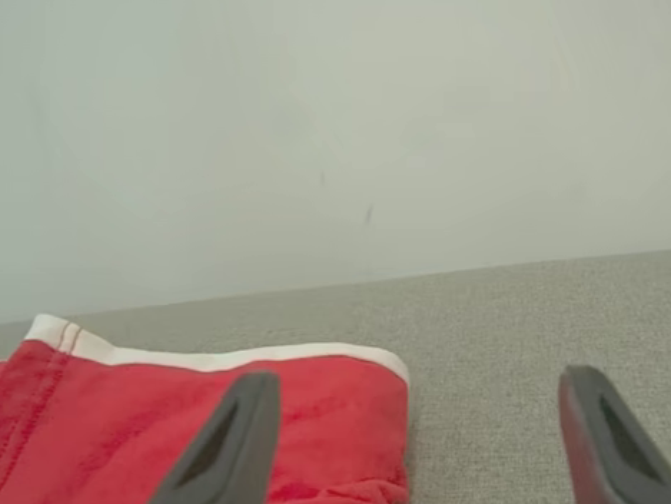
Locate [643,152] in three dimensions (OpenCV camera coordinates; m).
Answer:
(0.251, -0.083, 0.567)

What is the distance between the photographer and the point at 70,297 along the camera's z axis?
0.748 meters

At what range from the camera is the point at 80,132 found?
2.244ft

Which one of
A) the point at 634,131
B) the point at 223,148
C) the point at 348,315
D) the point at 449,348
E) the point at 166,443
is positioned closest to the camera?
the point at 166,443

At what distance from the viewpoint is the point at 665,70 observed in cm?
54.4

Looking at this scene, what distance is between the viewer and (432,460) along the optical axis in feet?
0.887

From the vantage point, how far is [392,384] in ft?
0.889

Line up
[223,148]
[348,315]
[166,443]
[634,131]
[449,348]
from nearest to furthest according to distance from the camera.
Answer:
1. [166,443]
2. [449,348]
3. [348,315]
4. [634,131]
5. [223,148]

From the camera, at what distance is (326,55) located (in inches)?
23.87

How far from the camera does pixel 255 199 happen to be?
0.665m

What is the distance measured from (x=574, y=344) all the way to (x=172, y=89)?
44.2 cm

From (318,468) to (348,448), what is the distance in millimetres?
13

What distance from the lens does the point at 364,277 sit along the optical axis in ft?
2.178

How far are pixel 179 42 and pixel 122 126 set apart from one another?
9.4 centimetres

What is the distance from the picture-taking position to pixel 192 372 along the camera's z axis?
11.19 inches

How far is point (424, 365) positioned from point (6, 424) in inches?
7.00

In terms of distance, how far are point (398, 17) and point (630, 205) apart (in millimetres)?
241

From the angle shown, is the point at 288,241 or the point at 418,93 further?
the point at 288,241

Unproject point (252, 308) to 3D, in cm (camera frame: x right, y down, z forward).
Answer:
(-5.2, 3.7, 46.4)

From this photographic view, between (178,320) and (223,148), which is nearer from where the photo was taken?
(178,320)

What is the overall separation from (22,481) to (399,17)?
455mm

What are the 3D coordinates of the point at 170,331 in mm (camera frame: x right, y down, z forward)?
(-100, 49, 449)

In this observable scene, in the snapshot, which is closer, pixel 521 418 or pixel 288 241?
pixel 521 418
